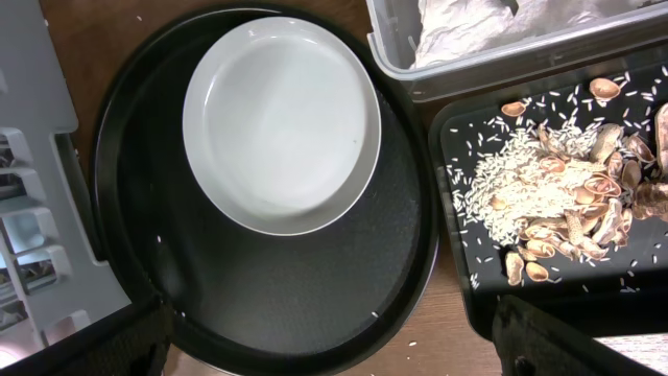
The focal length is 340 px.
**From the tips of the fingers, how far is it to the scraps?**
~241mm

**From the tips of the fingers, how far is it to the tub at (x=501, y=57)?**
~236mm

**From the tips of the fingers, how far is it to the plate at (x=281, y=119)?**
~245mm

